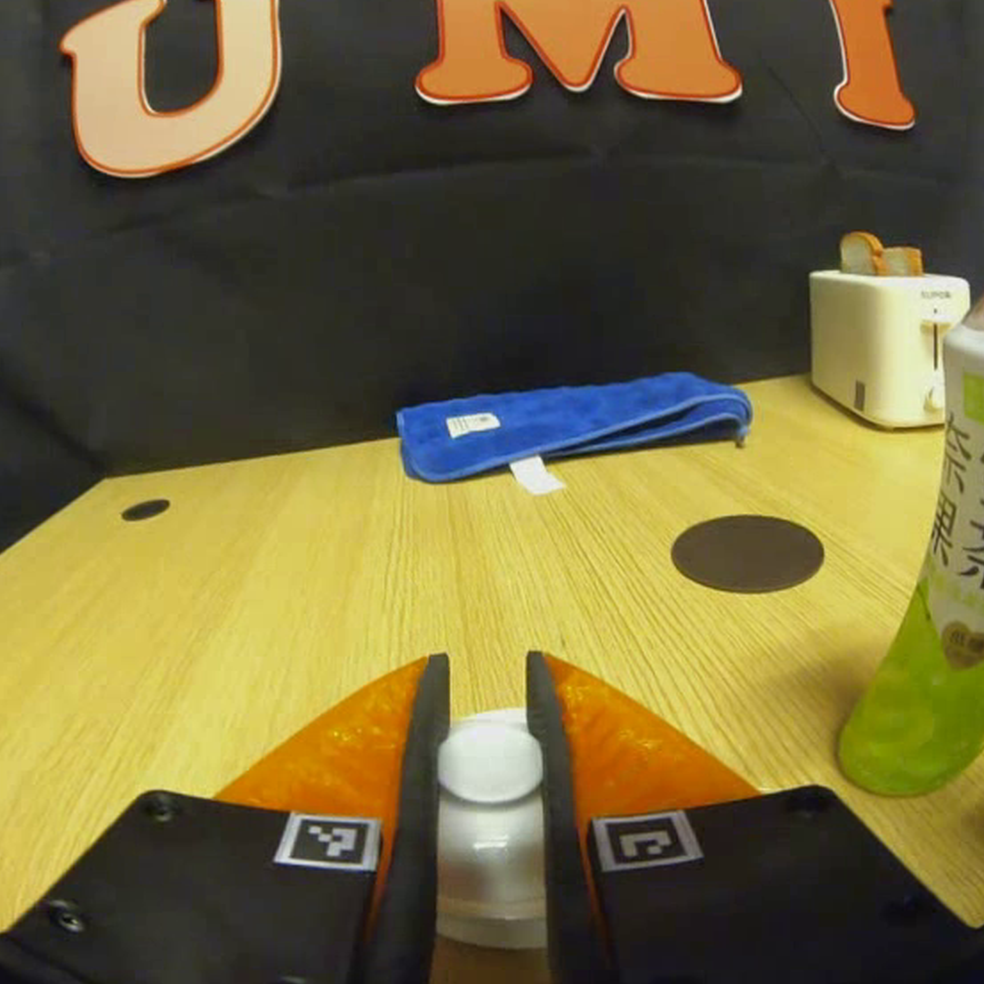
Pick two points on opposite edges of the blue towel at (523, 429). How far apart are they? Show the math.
Actual span ≈ 34.6 cm
Opposite edges: (402, 447), (745, 397)
Span in pixels = √((745 - 402)² + (447 - 397)²) = 347 px
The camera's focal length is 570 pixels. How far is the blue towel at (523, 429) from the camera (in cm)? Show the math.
Depth = focal length × actual span / span in pixels = 570 × 34.6 / 347 = 56.8 cm
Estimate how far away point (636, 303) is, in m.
0.586
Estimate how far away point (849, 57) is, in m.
0.435
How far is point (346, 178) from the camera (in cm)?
52.8
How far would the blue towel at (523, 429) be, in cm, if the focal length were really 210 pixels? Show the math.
Depth = focal length × actual span / span in pixels = 210 × 34.6 / 347 = 20.9 cm
